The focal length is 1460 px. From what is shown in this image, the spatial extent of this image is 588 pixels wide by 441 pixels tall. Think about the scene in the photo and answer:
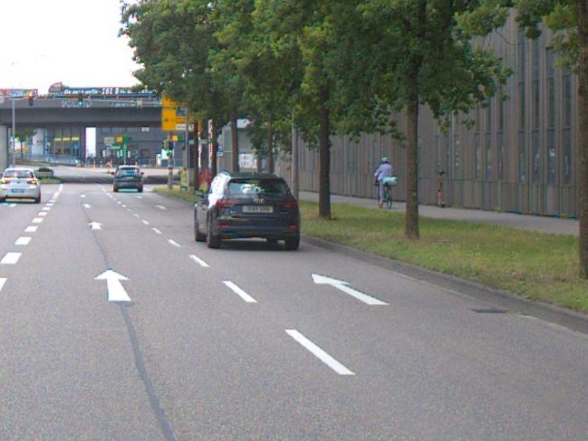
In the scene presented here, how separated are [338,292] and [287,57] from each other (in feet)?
65.3

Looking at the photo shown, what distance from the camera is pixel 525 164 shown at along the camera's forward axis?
4405 cm

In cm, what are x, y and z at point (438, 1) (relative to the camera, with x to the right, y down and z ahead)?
(264, -387, 2748)

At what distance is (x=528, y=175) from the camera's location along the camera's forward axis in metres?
43.9

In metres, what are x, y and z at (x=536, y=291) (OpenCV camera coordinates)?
(2.73, 0.75, 17.16)

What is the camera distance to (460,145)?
51308 millimetres

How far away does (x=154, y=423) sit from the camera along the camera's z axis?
8.82m

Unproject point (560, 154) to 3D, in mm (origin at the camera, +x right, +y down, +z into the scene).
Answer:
(7207, -1746, 41175)

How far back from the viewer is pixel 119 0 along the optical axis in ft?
192

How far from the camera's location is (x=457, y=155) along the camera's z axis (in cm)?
5145

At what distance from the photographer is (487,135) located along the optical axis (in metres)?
48.3

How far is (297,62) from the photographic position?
37.5 meters

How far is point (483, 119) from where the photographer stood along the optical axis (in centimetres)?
4843

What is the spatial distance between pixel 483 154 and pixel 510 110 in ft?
10.8
